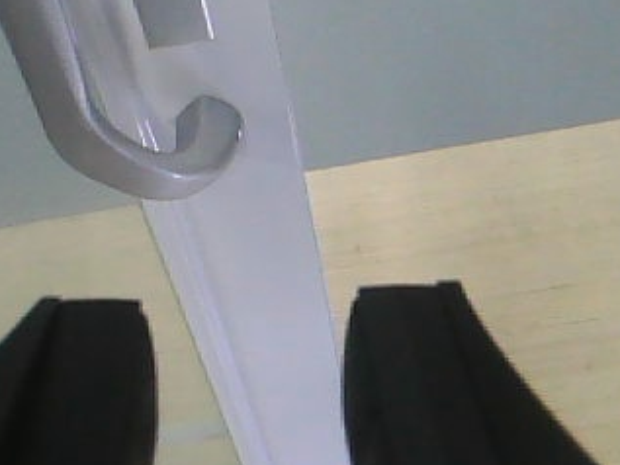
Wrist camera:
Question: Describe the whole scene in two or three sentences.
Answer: A pale grey or silvery strip runs down the picture at a slant, with a curved handle of similar colour attached near the top left. Behind it are a plain grey-blue area above and a light, wood-like surface below. Two dark gripper fingers reach in from the bottom, one on each side of the strip.

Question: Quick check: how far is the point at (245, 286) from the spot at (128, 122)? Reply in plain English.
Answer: The straight-line distance between the point at (245, 286) and the spot at (128, 122) is 0.136 m.

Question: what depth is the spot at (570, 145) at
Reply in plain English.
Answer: The spot at (570, 145) is at a depth of 1.365 m.

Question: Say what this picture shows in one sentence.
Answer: The picture shows a close view of a pale grey handle on a slanted strip, with two dark gripper fingers in front and a light wood-like surface behind.

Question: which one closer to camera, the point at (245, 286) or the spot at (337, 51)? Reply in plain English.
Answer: Between the point at (245, 286) and the spot at (337, 51), the lens is nearest to the point at (245, 286).

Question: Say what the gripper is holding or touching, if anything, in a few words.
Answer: Nothing that can be clearly seen

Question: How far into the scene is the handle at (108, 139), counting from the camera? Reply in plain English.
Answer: The handle at (108, 139) is at a depth of 0.347 m.

